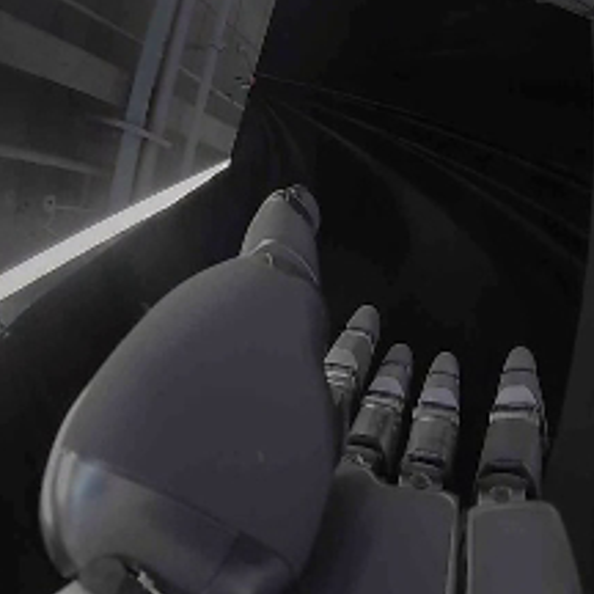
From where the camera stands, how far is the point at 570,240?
76.1cm

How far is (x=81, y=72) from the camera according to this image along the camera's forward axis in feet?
5.489

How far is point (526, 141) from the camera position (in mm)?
893

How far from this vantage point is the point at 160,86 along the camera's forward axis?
2079mm

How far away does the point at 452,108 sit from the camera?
98.8 centimetres

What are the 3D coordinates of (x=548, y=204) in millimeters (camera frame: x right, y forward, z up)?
(623, 808, 162)

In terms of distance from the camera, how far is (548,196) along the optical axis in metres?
0.816

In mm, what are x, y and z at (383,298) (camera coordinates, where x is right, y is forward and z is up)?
(202, 875, -5)

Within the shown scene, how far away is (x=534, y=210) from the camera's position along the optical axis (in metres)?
0.818

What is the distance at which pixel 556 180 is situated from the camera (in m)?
0.821

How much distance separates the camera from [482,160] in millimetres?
910

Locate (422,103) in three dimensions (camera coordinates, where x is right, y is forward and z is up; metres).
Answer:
(0.378, 1.025, 0.448)
